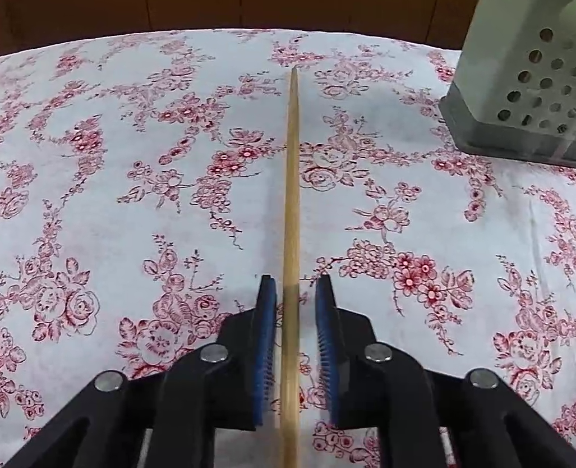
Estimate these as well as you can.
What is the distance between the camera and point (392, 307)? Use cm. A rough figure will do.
13 cm from the camera.
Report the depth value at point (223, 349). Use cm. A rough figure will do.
That's 8 cm.
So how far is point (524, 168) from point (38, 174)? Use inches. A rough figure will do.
~12 in
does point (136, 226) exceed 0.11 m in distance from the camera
Yep.
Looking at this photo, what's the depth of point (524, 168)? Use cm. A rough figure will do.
Looks like 19 cm.
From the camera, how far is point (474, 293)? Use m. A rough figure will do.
I'd estimate 0.14 m.
